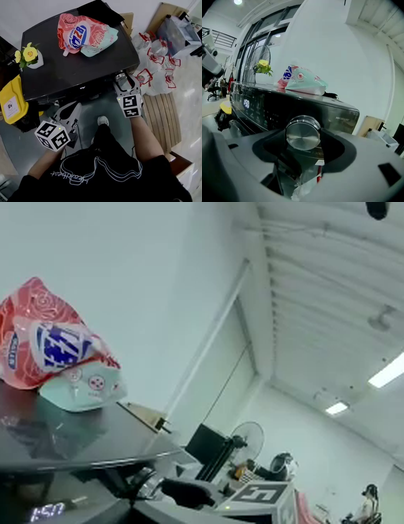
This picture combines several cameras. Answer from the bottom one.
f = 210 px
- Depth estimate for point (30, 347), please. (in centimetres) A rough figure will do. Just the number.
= 21
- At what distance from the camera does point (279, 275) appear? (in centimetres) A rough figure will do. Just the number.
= 251
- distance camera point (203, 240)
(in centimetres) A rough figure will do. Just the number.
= 151
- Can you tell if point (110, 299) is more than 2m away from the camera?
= no
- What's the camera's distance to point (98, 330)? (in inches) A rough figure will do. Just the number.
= 39
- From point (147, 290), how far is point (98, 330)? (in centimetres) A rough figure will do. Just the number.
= 38
